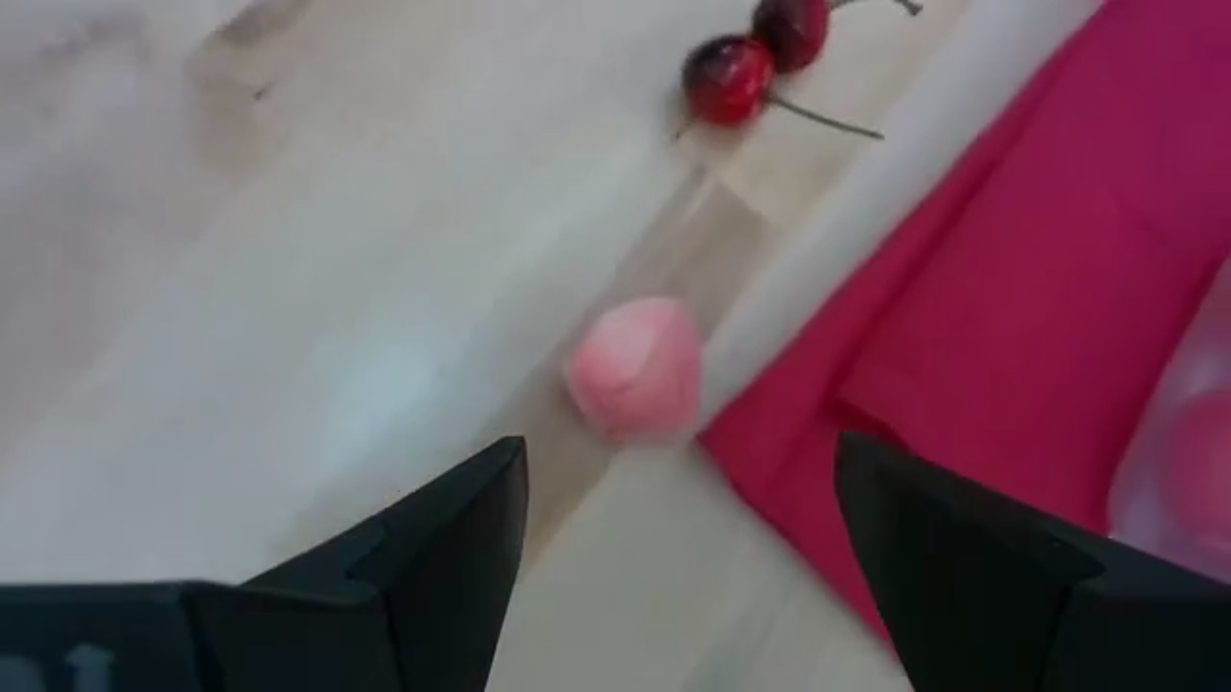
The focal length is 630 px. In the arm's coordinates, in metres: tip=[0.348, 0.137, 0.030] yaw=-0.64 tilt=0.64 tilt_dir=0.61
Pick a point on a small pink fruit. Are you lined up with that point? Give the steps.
Small pink fruit: at (635, 370)
Going straight down, the gripper lands at: (633, 472)
Offset right in the picture ≈ -0.005 m
Offset up in the picture ≈ 0.019 m
Picture right, in the arm's axes = (cos(yaw), sin(yaw)) = (cos(-0.64), sin(-0.64)) = (0.802, -0.597)
Picture up, in the arm's axes = (-sin(yaw), cos(yaw)) = (0.597, 0.802)
Move = offset right * picture right + offset up * picture up = -0.005 * (0.802, -0.597) + 0.019 * (0.597, 0.802) = (0.007, 0.018) m
New position = tip + move = (0.348, 0.137) + (0.007, 0.018) = (0.355, 0.155) m
Length of the move = sqrt(0.007^2 + 0.018^2) = 0.019 m
Lined up (within 0.02 m)? 0.019 < 0.02, so yes
